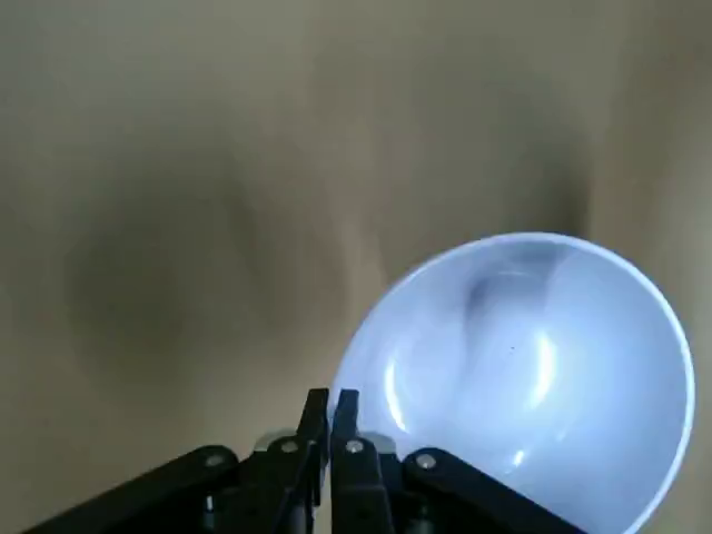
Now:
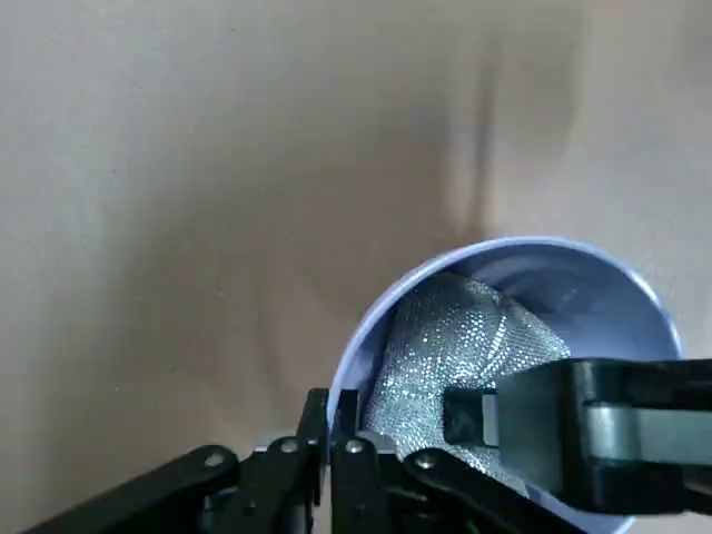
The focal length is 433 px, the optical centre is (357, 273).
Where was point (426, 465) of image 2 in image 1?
on the gripper
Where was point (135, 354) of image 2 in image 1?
[293, 329]
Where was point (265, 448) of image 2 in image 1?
on the gripper
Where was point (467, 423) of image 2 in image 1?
moved
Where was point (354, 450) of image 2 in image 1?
on the gripper
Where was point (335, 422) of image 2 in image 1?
on the gripper
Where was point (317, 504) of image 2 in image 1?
on the gripper
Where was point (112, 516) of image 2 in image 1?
on the gripper
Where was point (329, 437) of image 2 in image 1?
on the gripper
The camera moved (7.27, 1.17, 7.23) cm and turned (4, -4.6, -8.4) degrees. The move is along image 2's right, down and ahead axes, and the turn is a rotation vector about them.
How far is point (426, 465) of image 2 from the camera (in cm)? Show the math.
Match in image 1: it moves with the camera, so can't triangulate
Depth by eye: about 10.0 cm
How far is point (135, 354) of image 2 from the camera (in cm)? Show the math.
Match in image 1: (293, 329)
Lens distortion: small
Corrected for the turn = (293, 329) rotated by (-4, 4.6, 8.4) degrees = (318, 352)
Parallax in x = 318 - 135 = 183 px
Pixels from centre = 318 - 357 = -39 px
Depth = (focal length * move right - pixels from centre * move ahead) / parallax = (433 * 7.27 - (-39) * 7.23) / 183 = (3147.91 - (-281.97)) / 183 = 3429.88 / 183 = 18.7 cm
